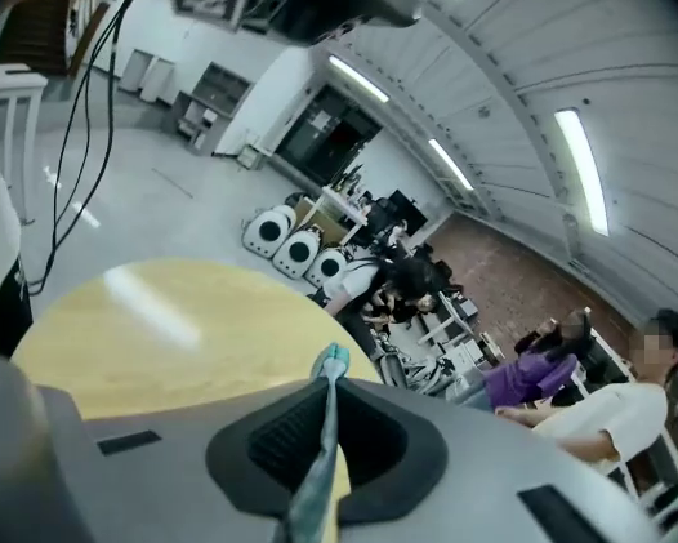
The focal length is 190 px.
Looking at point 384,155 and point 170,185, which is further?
point 384,155

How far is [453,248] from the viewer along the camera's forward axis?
4.32 meters

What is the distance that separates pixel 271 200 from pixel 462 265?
3927 millimetres

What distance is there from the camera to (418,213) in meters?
4.80

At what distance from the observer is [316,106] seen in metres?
4.12

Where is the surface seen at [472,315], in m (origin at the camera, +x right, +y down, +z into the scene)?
(2.109, 0.668, 2.705)

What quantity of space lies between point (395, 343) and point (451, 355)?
84.5 centimetres

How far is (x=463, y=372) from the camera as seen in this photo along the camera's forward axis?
2.04 m

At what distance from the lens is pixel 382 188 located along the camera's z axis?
472.0cm

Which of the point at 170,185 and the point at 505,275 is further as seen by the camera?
the point at 505,275

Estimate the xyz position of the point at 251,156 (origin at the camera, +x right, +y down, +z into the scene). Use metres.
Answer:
(-1.626, -2.197, 3.238)

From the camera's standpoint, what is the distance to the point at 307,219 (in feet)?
7.11

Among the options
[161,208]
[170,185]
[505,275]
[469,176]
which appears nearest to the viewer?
[161,208]

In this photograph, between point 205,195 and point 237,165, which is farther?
point 237,165

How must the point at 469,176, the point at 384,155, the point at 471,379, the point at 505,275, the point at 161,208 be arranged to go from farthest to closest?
the point at 384,155 > the point at 469,176 > the point at 505,275 > the point at 471,379 > the point at 161,208

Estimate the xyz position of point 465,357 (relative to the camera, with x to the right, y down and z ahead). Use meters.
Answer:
(1.649, 1.093, 2.140)

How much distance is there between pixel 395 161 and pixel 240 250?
440.9cm

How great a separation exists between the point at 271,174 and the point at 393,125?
2.98 m

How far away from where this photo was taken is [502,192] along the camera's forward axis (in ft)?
9.57

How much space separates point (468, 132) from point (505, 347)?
3.25 m

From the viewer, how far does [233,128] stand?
8.360ft

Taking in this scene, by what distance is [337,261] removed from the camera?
6.150ft

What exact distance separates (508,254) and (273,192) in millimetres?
4384
